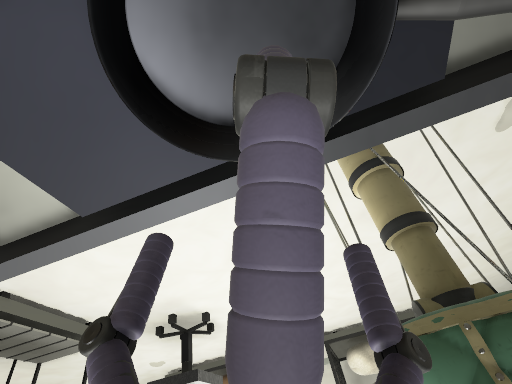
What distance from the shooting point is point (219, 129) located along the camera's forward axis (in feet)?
0.806

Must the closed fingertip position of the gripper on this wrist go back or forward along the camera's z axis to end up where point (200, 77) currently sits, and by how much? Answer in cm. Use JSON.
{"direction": "forward", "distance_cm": 8.4}

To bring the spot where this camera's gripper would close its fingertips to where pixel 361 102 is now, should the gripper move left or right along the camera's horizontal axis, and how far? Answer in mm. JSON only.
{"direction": "right", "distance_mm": 92}

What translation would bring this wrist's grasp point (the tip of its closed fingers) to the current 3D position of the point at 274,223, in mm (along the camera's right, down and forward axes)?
(0, 0, -92)

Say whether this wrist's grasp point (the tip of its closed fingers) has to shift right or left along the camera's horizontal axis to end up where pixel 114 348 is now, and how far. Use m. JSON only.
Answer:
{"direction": "left", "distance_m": 0.052}

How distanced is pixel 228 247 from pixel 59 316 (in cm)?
156.2

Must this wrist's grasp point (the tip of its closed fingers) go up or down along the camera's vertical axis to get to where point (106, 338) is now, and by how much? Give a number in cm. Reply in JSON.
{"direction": "down", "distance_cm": 4.8}

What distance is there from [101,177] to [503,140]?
222.5 centimetres

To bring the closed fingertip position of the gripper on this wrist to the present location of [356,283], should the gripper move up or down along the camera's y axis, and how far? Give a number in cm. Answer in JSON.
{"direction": "down", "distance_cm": 3.7}

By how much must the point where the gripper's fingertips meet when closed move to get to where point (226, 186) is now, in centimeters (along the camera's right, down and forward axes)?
(-3.4, -1.0, 17.7)

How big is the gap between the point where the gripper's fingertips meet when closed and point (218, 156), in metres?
0.114

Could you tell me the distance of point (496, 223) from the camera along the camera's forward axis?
2542 millimetres

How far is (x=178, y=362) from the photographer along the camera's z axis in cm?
413.6

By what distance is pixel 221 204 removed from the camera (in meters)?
1.754

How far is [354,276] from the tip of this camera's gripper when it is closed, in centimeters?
5.5

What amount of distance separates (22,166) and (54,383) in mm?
5153

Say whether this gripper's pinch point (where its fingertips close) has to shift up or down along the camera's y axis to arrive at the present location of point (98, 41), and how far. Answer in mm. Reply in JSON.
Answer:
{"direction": "up", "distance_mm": 88}

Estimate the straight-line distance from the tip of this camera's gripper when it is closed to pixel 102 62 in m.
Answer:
0.127

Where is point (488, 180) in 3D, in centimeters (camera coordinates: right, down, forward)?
(163.7, -8.1, 203.1)

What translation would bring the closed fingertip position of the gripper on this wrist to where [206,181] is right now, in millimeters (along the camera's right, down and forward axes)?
(-56, -15, 178)
